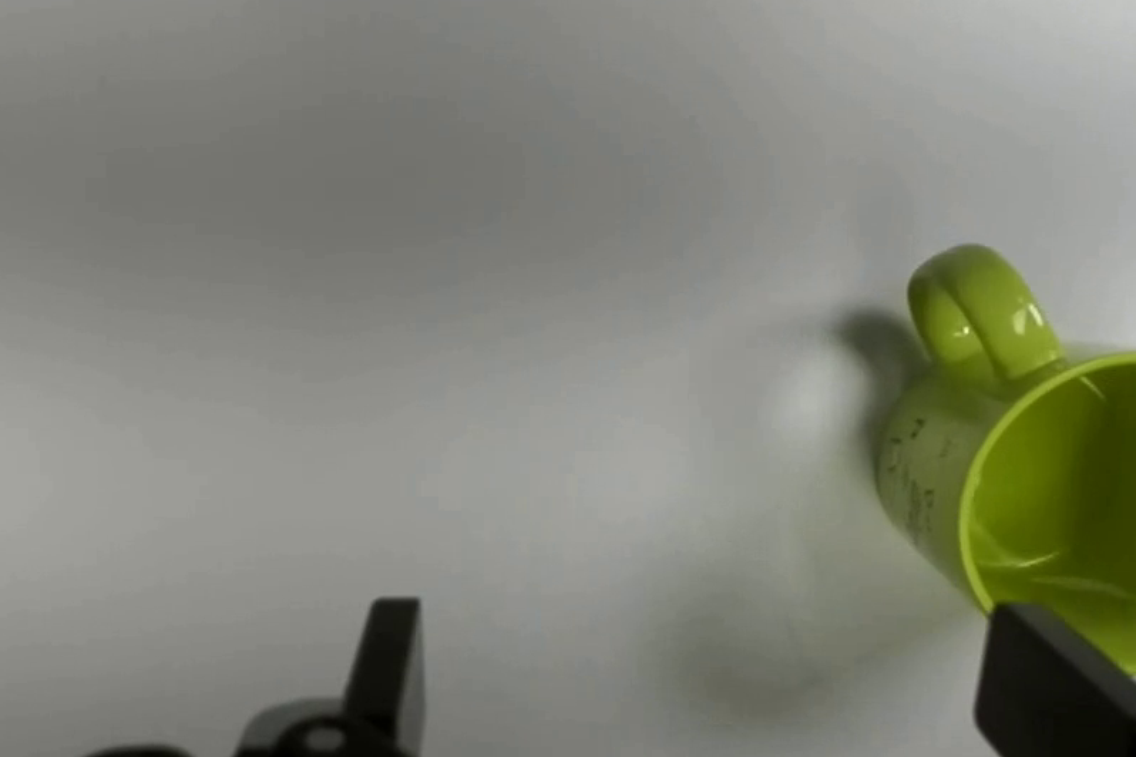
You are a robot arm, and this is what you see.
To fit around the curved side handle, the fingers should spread 1.3 inches.
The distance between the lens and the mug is 13.1 inches.
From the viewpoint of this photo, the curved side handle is 11.1 inches away.
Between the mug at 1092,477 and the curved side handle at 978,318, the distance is 3.4 inches.
